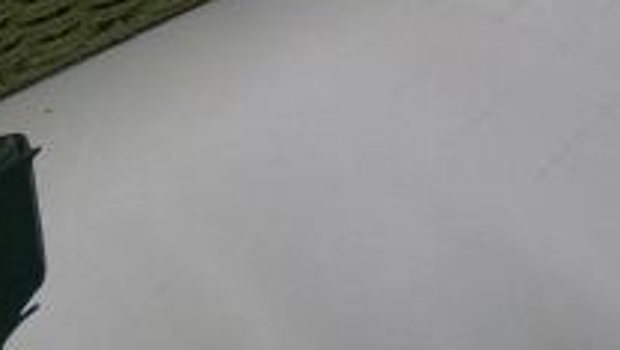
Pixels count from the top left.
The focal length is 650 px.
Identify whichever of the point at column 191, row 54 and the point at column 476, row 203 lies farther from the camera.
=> The point at column 191, row 54.
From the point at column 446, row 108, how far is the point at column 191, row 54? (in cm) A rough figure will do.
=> 10 cm.
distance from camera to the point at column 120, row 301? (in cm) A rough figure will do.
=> 18 cm.
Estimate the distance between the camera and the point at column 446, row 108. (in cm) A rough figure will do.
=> 23 cm.
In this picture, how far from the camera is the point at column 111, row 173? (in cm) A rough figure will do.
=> 21 cm.
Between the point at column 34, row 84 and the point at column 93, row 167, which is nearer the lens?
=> The point at column 93, row 167.
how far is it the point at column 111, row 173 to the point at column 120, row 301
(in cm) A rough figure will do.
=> 5 cm.
